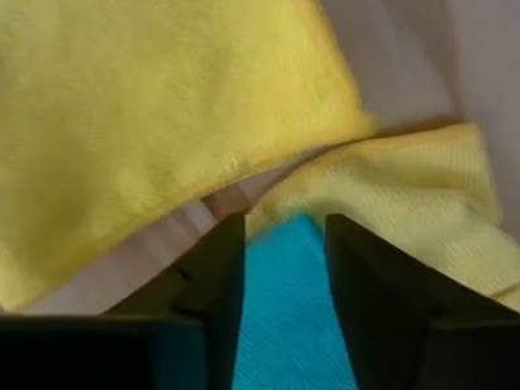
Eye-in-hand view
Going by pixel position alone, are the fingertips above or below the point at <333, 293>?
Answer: Above
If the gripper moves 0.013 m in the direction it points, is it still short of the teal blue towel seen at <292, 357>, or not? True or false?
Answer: True
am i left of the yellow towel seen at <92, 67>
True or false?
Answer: False
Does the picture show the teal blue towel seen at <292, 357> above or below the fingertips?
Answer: Below
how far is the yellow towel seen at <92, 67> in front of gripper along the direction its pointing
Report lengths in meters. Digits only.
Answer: 0.048
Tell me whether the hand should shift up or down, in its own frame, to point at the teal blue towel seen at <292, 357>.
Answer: down
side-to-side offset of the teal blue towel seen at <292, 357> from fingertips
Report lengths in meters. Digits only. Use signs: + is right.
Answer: +0.005
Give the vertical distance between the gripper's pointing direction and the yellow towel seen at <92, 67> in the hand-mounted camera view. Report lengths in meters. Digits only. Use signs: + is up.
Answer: +0.037
